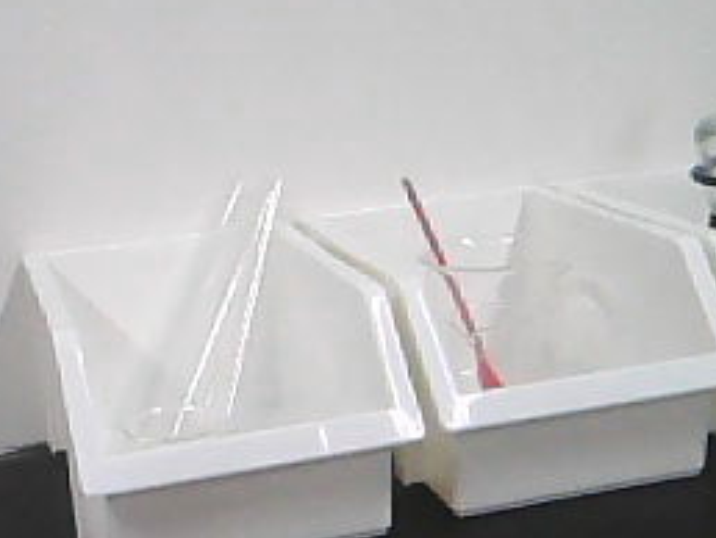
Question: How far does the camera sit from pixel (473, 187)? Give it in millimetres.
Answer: Measured from the camera, pixel (473, 187) is 839 mm away.

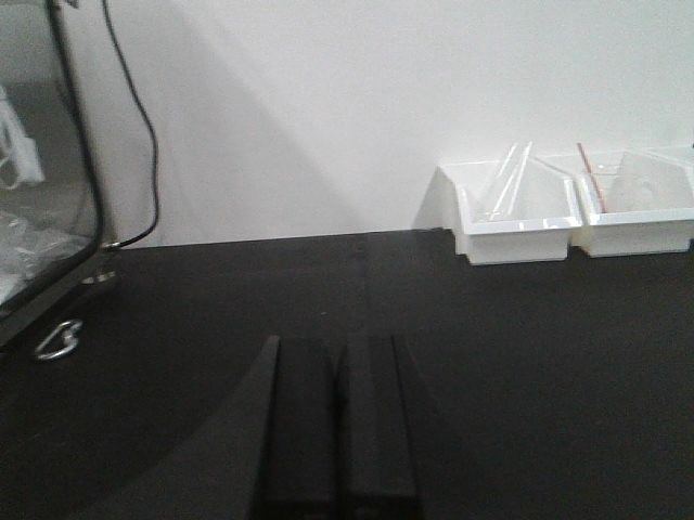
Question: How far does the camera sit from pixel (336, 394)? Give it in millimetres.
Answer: Measured from the camera, pixel (336, 394) is 95 mm away.

